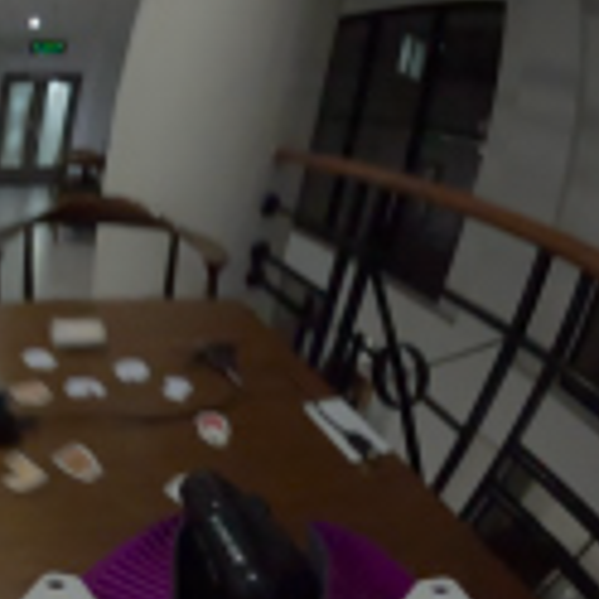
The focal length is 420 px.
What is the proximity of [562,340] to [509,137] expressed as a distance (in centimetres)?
339.1

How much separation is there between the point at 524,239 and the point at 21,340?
33.23 inches

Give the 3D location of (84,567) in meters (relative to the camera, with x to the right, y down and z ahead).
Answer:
(-0.139, 0.172, 0.209)

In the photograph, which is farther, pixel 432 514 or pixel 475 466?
pixel 475 466

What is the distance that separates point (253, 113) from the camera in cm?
140.6

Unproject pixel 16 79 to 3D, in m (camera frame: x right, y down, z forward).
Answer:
(-4.058, -3.607, 4.664)

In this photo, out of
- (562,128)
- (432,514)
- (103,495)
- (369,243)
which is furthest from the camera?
(562,128)

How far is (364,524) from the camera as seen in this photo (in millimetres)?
324

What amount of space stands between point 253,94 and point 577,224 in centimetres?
285.9

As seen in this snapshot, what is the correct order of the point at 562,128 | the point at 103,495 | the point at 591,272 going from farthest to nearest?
the point at 562,128
the point at 591,272
the point at 103,495

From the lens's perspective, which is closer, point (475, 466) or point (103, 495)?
point (103, 495)

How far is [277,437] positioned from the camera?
411mm

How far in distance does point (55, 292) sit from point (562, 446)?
414.1cm

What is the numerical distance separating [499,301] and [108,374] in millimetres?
3630

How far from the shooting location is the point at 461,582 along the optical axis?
276 mm

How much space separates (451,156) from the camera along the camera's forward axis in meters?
4.160

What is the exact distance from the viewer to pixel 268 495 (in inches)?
12.95

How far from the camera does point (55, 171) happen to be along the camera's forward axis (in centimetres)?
569.1

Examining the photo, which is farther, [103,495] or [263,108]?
[263,108]

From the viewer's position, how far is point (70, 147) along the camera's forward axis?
18.392ft

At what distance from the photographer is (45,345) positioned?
45.1 cm

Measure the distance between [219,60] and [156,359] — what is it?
4.044 feet

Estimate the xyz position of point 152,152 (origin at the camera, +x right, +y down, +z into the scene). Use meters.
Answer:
(-0.521, -0.562, 1.433)
